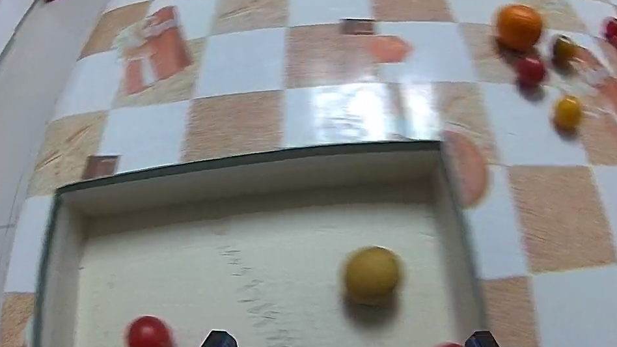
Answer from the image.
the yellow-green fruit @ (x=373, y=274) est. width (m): 0.026
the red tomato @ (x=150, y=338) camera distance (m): 0.161
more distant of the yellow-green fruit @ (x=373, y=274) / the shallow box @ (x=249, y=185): shallow box
